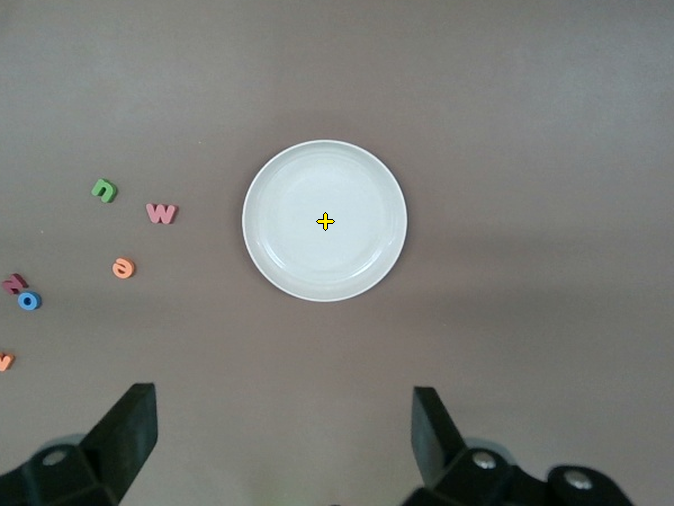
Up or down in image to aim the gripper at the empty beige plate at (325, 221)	up
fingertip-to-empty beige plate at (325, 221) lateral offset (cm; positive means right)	2.6
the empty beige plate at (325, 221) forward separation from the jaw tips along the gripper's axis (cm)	39.0
